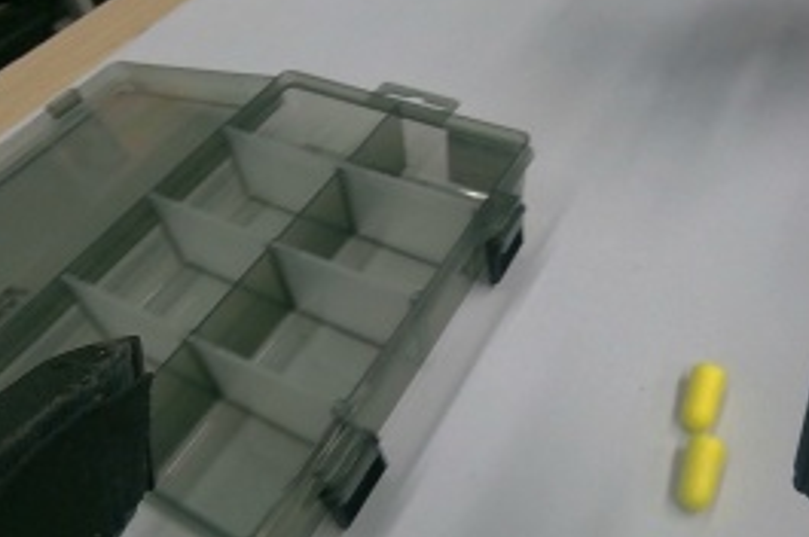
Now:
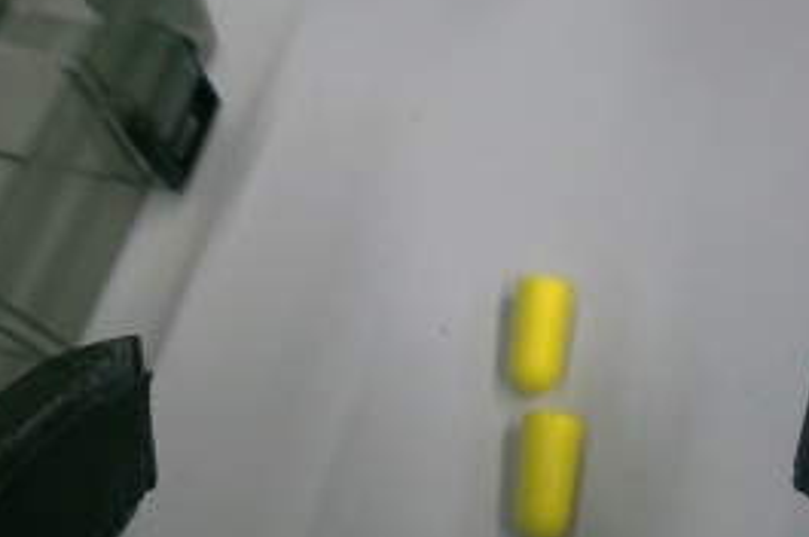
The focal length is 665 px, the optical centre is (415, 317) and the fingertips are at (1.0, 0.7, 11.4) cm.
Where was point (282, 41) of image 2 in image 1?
[559, 215]
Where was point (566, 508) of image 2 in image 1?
[711, 493]
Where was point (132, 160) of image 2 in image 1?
[477, 262]
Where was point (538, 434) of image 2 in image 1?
[699, 446]
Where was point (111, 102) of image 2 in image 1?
[483, 231]
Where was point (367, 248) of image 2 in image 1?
[600, 335]
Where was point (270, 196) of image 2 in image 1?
[543, 298]
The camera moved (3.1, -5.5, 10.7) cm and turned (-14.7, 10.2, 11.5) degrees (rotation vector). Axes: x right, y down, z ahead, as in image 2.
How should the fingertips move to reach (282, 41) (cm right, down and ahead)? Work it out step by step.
In image 1: (559, 215)
Lens distortion: small
With the camera's turn undone = (559, 215) rotated by (14.7, -10.2, -11.5) degrees = (403, 17)
Shift in x = 403 − 282 = 121 px
Pixels from centre = 403 − 415 = -12 px
Depth = (focal length × move right − pixels from centre × move ahead) ÷ shift = (665 × 3.1 − (-12) × 10.7) ÷ 121 = (2061.5 − (-128.4)) ÷ 121 = 2189.9 ÷ 121 = 18.1 cm
Right of the camera = (x − centre x) × depth ÷ focal length = (282 − 415) × 18.1 ÷ 665 = -3.6 cm
Down from the camera = (y − centre y) × depth ÷ focal length = (41 − 317) × 18.1 ÷ 665 = -7.5 cm
From the fingertips = (right, down, depth) − fingertips = (-3.6, -7.5, 18.1) − (1.0, 0.7, 11.4) = (-4.6, -8.2, 6.7) cm
Between the fingers? no
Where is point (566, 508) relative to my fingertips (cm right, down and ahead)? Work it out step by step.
In image 1: (711, 493)
Lens distortion: small
With the camera's turn undone = (711, 493) rotated by (14.7, -10.2, -11.5) degrees = (583, 268)
Shift in y = 268 − 508 = -240 px
Pixels from centre = 268 − 317 = -49 px
Depth = (focal length × move down − pixels from centre × move ahead) ÷ shift = (665 × (-5.5) − (-49) × 10.7) ÷ (-240) = (-3657.5 − (-524.3)) ÷ (-240) = -3133.2 ÷ (-240) = 13.1 cm
Right of the camera = (x − centre x) × depth ÷ focal length = (566 − 415) × 13.1 ÷ 665 = 3.0 cm
Down from the camera = (y − centre y) × depth ÷ focal length = (508 − 317) × 13.1 ÷ 665 = 3.8 cm
From the fingertips = (right, down, depth) − fingertips = (3.0, 3.8, 13.1) − (1.0, 0.7, 11.4) = (2.0, 3.1, 1.7) cm
Between the fingers? no
